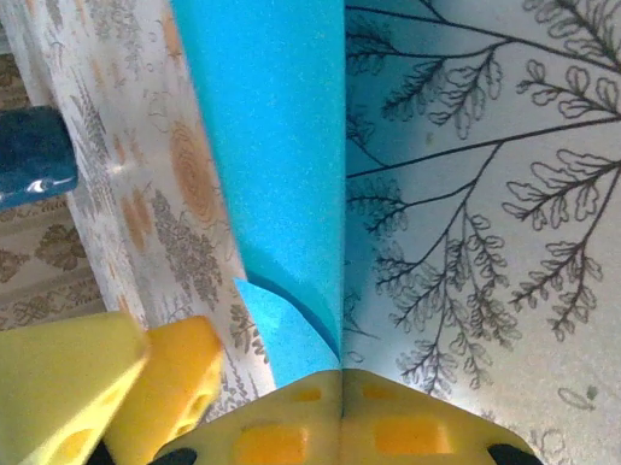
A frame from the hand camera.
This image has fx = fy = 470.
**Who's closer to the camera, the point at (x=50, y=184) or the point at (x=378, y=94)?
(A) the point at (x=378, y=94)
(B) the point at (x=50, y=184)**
A

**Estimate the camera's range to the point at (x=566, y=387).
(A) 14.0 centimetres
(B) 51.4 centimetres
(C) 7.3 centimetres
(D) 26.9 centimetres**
C

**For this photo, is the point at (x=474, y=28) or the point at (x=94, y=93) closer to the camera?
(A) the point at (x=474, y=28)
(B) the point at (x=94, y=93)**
A

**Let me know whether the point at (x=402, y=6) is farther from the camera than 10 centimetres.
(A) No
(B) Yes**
A

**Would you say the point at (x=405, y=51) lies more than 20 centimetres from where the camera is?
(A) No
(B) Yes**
A

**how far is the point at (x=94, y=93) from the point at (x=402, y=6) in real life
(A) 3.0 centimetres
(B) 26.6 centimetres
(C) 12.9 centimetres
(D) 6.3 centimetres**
B

